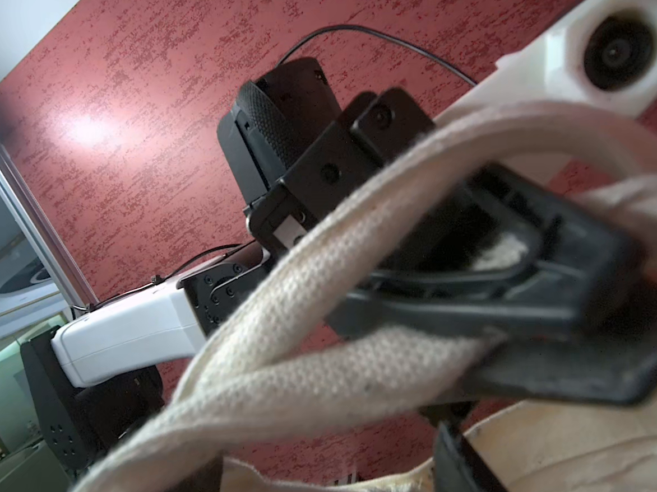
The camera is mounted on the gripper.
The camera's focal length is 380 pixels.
From the viewpoint of this photo, the spot at <198, 210> is 66.3 cm away.
The distance from the camera to the spot at <79, 331> comes out to 27.9 cm.
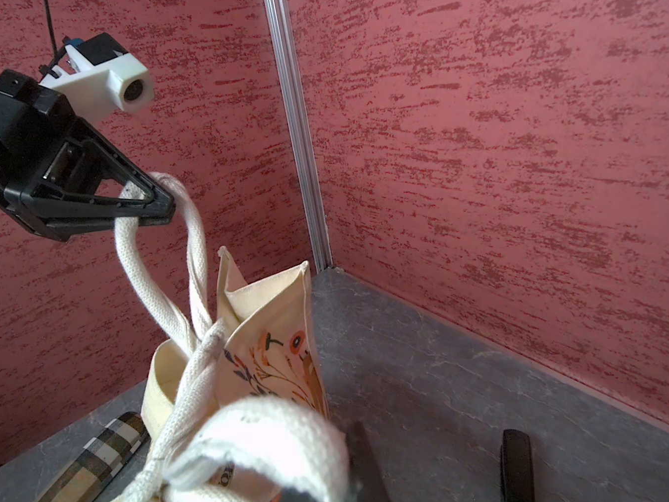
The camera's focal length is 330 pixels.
From the viewpoint of this photo, the spot at <86, 484> is 43.3 cm away.
The distance from the camera to the spot at <420, 114> comes out to 52.4 cm.
